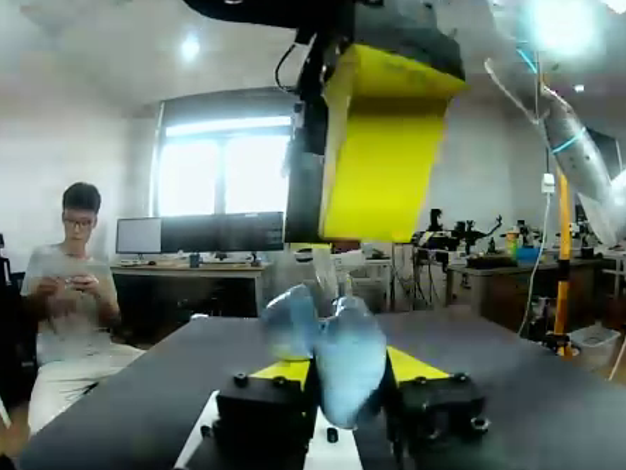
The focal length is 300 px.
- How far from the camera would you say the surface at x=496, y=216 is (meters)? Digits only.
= 2.59
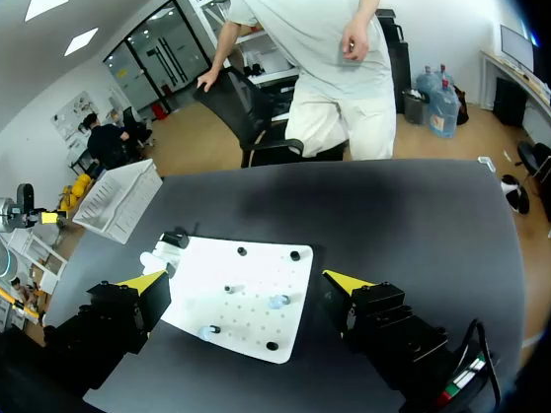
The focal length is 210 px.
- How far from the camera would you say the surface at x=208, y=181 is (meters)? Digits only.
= 0.46
